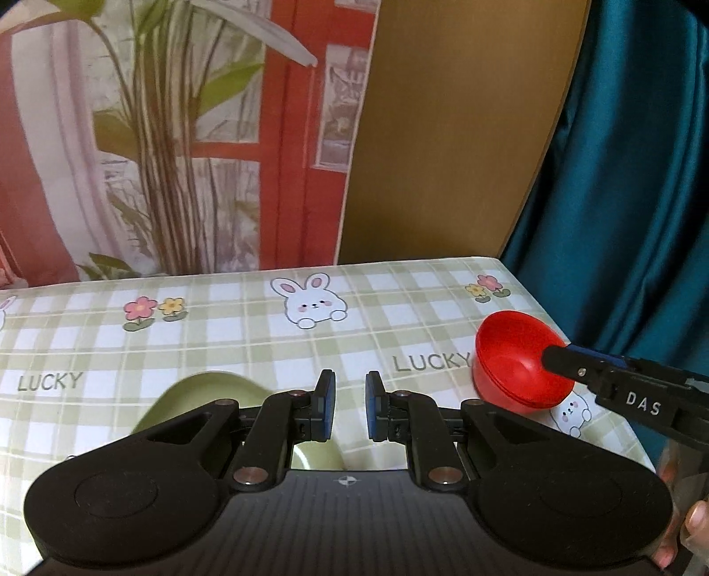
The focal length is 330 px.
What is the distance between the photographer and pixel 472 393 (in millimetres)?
319

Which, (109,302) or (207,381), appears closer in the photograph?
(207,381)

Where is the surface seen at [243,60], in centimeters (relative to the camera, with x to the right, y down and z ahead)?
(-10.2, -23.5, 25.2)

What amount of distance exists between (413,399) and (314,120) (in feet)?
1.065

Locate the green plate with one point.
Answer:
[208,395]

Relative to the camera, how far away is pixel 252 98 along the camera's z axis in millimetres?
286

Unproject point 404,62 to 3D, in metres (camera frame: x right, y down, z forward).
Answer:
(0.076, -0.313, 0.351)

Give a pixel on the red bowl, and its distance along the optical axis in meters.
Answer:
(516, 363), 0.338 meters

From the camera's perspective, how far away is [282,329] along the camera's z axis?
1.137 feet

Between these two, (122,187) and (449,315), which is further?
(449,315)

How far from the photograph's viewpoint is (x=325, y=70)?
284 mm

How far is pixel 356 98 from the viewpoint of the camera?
315 millimetres

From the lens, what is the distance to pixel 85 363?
0.260 meters

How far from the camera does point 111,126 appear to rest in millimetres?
248

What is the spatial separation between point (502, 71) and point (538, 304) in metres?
0.357

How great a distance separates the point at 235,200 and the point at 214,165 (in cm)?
5.3

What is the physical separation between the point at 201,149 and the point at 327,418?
0.326 metres

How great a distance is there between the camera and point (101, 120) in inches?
9.36

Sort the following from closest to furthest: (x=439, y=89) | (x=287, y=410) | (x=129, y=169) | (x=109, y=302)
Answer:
(x=287, y=410) → (x=129, y=169) → (x=109, y=302) → (x=439, y=89)
